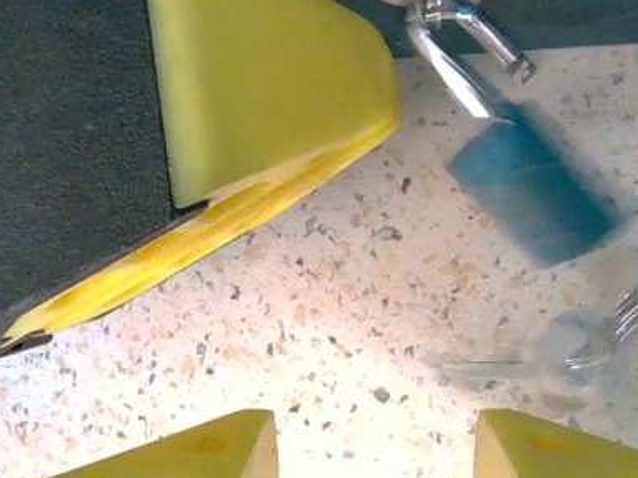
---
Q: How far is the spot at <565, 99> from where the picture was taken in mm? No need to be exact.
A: Roughly 134mm.
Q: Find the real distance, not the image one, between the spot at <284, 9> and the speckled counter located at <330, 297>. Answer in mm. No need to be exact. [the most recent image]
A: Roughly 86mm.
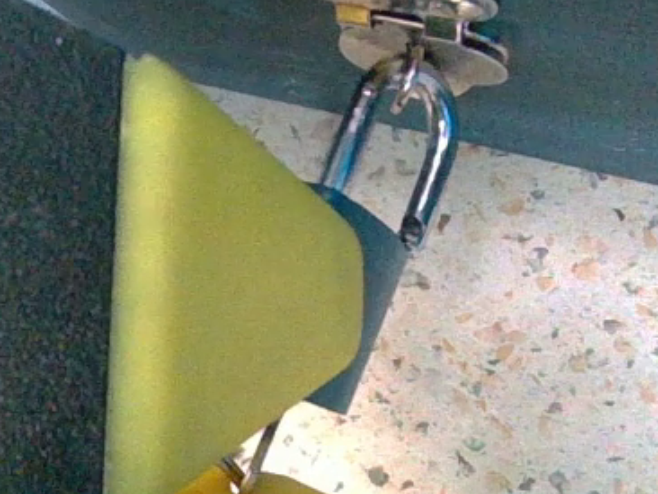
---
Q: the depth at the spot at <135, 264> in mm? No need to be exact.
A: Roughly 50mm.
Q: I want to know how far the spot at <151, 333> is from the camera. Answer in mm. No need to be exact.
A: Roughly 51mm.
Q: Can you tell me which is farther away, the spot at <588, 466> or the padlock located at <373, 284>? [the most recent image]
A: The spot at <588, 466>.
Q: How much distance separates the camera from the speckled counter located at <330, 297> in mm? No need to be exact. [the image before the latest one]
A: Roughly 157mm.
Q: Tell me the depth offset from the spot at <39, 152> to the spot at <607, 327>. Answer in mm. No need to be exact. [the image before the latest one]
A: Roughly 57mm.
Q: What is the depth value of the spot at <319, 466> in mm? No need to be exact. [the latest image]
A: Roughly 134mm.
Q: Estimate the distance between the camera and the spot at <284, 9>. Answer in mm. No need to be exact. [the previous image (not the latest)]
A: Roughly 83mm.
